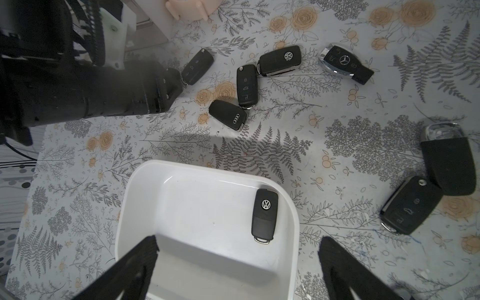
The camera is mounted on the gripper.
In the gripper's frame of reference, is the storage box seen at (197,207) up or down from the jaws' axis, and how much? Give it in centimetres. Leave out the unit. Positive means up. -11.8
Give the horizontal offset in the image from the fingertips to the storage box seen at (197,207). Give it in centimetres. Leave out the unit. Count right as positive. -6.8
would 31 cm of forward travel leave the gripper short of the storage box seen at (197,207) nope
